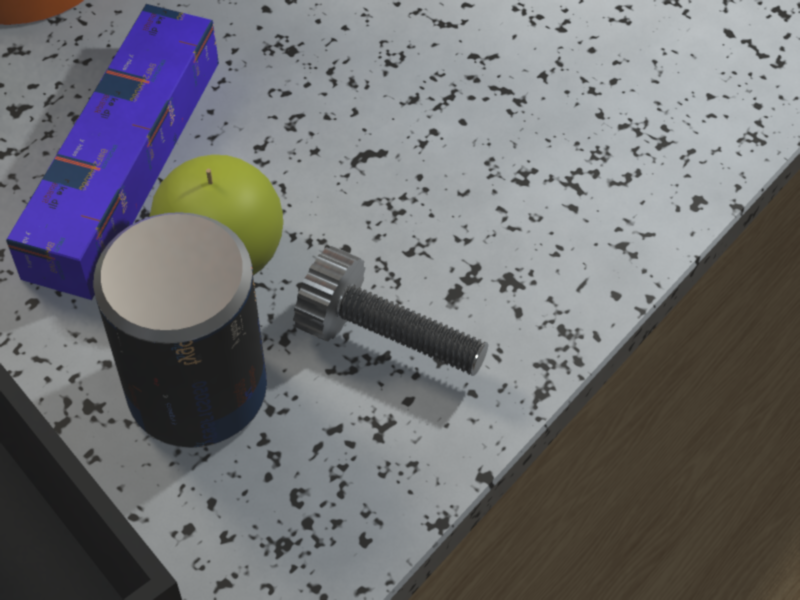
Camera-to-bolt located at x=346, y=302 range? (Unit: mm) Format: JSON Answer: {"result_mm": 772}
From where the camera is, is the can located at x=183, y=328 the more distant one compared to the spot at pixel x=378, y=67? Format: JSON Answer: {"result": false}
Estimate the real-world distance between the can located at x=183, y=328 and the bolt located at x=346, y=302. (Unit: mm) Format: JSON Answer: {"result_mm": 127}
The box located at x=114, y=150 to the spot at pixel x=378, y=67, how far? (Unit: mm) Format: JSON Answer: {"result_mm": 180}
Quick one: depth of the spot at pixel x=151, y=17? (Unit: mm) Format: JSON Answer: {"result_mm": 873}
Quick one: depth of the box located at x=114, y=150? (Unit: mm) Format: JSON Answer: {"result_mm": 816}
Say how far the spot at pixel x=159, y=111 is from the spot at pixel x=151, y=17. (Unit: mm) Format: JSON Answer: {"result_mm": 74}
